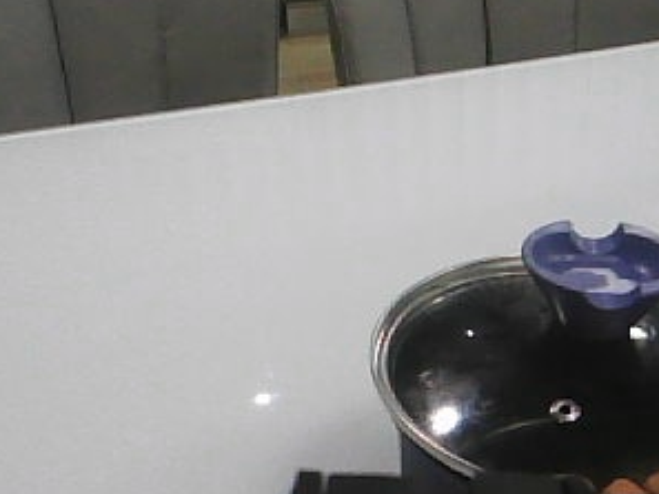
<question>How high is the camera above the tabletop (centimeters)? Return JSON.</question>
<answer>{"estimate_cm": 33.3}</answer>
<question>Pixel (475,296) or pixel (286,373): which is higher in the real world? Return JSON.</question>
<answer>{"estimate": "pixel (475,296)"}</answer>
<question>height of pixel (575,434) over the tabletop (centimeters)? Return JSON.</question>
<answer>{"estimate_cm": 9.5}</answer>
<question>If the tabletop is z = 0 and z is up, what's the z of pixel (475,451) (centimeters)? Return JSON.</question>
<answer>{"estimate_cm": 8.9}</answer>
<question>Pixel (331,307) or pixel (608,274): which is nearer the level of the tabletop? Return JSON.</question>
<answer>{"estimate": "pixel (331,307)"}</answer>
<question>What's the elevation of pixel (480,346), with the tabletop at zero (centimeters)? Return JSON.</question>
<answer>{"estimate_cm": 9.3}</answer>
